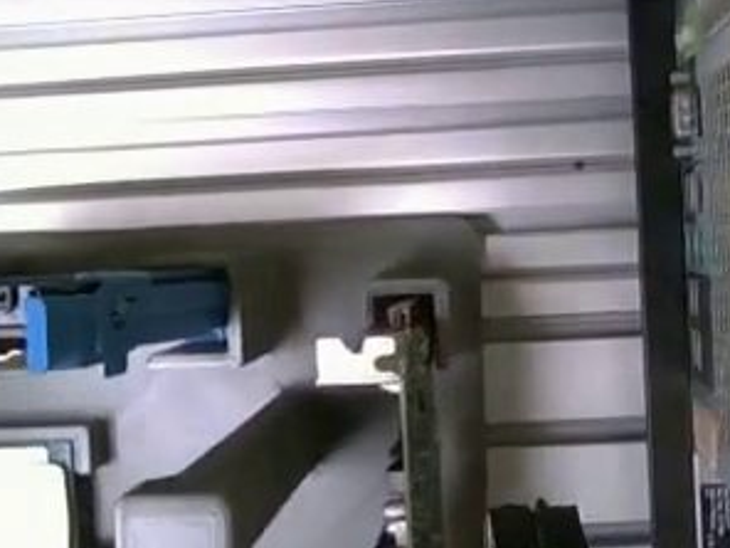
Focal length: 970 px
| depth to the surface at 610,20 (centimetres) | 35 |
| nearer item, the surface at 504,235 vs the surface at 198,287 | surface at 198,287 |
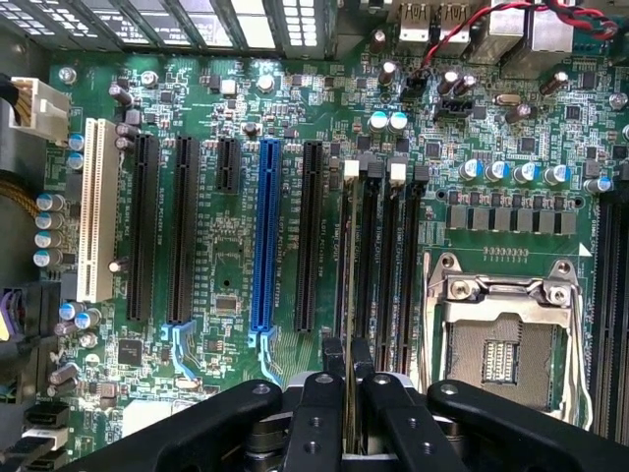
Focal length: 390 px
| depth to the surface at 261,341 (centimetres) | 18 |
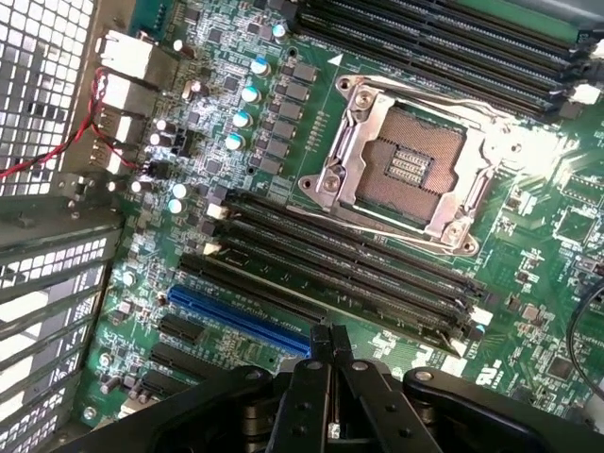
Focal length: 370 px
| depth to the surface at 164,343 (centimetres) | 23 |
